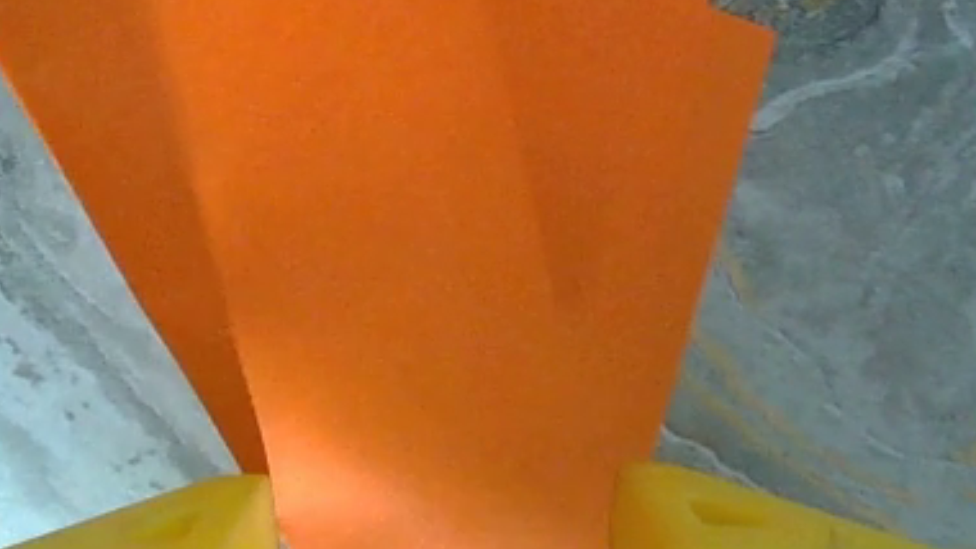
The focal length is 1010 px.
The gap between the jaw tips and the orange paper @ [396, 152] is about 4 cm.
